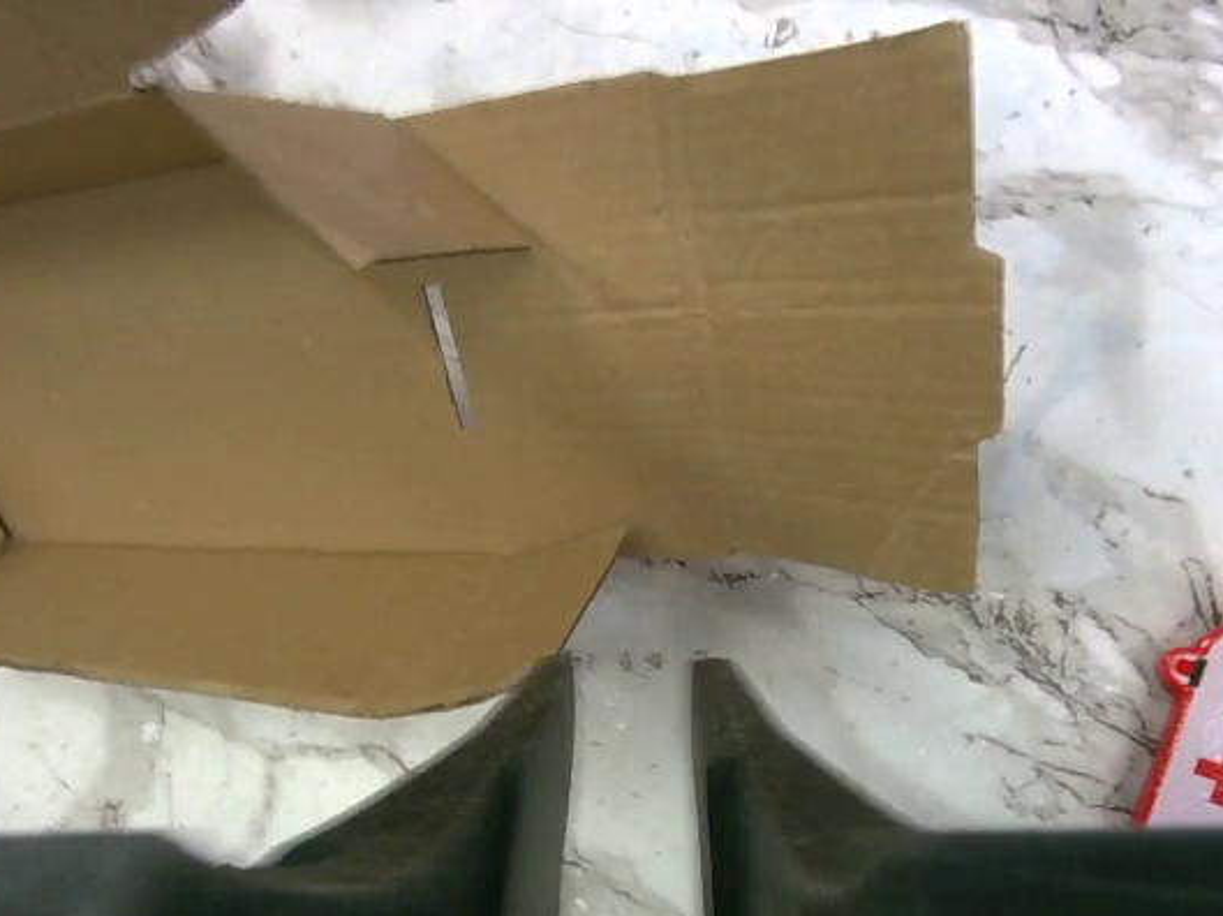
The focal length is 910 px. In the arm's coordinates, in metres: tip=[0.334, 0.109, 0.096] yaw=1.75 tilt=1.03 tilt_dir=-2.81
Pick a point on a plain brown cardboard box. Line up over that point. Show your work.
Plain brown cardboard box: pixel (211, 479)
Where the gripper would land: (720, 673)
Error right in the image: about -0.122 m
Error up in the image: about 0.049 m
Image right, in the arm's axes = (cos(yaw), sin(yaw)) = (cos(1.75), sin(1.75)) = (-0.178, 0.984)
Image up, in the arm's axes = (-sin(yaw), cos(yaw)) = (-0.984, -0.178)
Move = error right * image right + error up * image up = -0.122 * (-0.178, 0.984) + 0.049 * (-0.984, -0.178) = (-0.027, -0.129) m
Goal = tip + move = (0.334, 0.109) + (-0.027, -0.129) = (0.307, -0.020) m
Length of the move = sqrt((-0.027)^2 + (-0.129)^2) = 0.132 m
Already lined up (within 0.02 m)? 0.132 >= 0.02, so no
